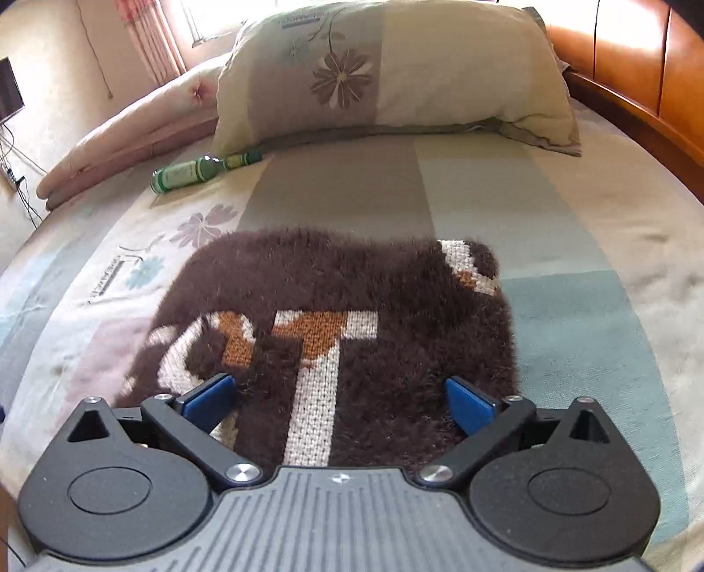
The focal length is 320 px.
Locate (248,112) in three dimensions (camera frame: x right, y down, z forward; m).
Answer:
(-0.162, -0.330, 0.500)

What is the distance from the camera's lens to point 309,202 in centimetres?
39.3

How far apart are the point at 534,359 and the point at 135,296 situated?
1.386 ft

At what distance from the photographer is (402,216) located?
335mm

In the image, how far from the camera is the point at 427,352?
142mm

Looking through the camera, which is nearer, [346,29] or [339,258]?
[339,258]

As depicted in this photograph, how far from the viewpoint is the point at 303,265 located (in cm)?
19.1

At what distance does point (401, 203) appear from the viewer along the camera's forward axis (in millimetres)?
352

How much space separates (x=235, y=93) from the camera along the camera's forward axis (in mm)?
498

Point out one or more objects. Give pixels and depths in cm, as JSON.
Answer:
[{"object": "green bottle", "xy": [194, 172], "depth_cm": 53.1}, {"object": "bed sheet", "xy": [572, 247], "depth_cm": 25.6}, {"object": "folded pink quilt", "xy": [132, 128], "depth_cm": 73.2}, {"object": "flowered pillow", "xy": [396, 75], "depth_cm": 41.2}, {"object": "fuzzy dark-brown sweater", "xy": [352, 282], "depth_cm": 17.4}]

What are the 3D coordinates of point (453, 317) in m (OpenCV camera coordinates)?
(0.052, 0.008, 0.150)

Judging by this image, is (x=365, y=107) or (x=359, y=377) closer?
(x=359, y=377)

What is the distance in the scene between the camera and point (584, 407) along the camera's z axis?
0.071 m

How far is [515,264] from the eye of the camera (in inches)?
10.18

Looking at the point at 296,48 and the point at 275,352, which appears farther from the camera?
the point at 296,48

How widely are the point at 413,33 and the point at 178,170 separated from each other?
1.554 feet

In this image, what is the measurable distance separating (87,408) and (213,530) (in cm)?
5.6

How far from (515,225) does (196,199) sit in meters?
0.472
